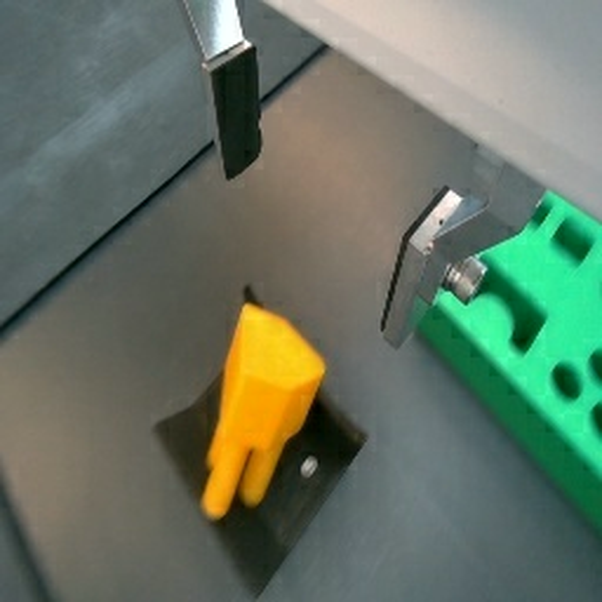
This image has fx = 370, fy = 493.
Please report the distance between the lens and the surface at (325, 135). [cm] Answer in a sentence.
The range from the camera to the surface at (325, 135) is 42.1 cm.
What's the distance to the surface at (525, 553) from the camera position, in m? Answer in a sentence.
The camera sees the surface at (525, 553) at a depth of 0.280 m.
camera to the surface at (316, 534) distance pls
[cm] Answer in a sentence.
The camera is separated from the surface at (316, 534) by 28.7 cm.
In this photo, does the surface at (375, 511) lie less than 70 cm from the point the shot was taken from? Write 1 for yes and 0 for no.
1
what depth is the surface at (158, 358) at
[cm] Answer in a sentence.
Along the camera's viewing axis, the surface at (158, 358) is 33.5 cm out.
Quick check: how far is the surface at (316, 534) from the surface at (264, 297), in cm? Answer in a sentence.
The straight-line distance between the surface at (316, 534) and the surface at (264, 297) is 16.3 cm.
